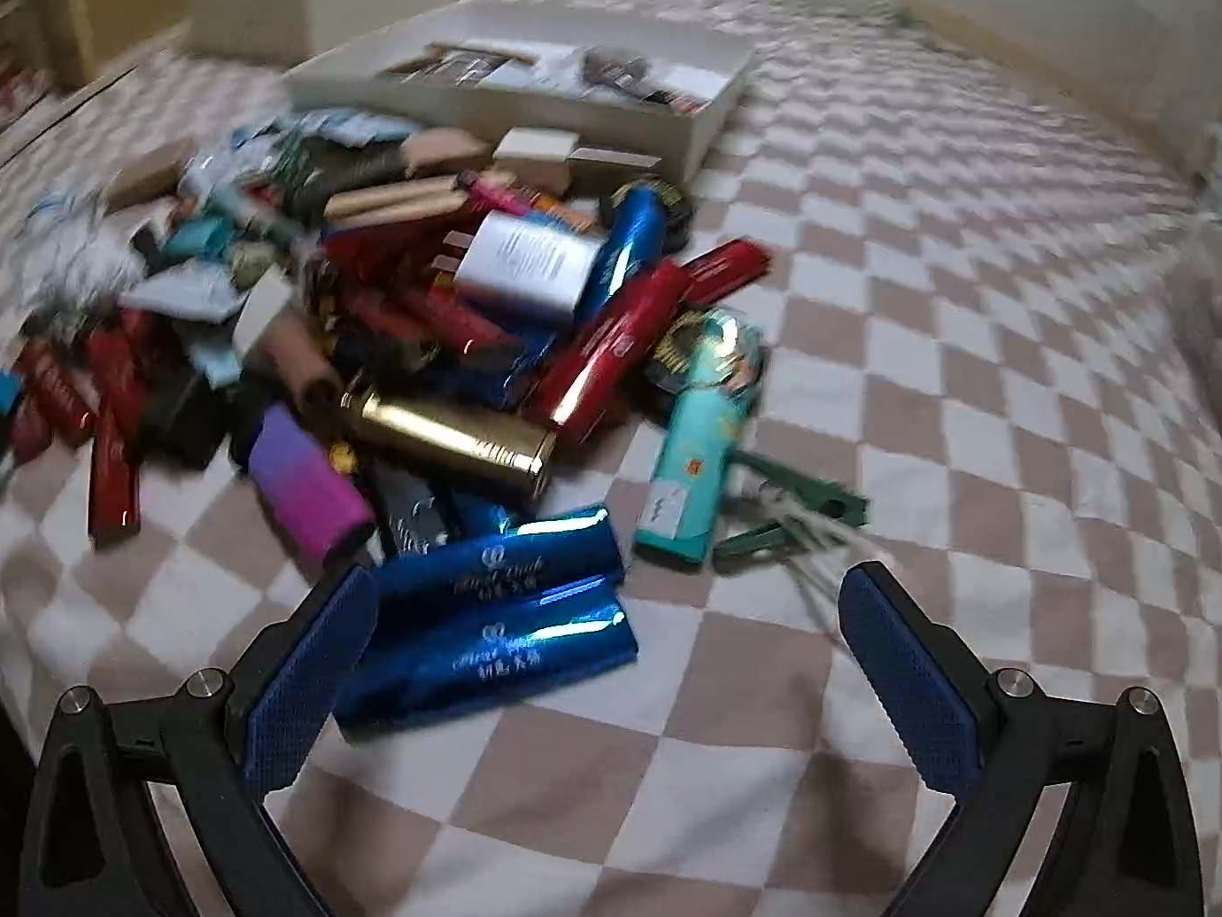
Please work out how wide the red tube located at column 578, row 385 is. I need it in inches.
0.9 inches
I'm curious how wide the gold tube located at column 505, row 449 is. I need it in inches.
0.8 inches
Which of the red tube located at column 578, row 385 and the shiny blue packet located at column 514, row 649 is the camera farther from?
the red tube
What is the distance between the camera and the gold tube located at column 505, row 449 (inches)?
6.1 inches
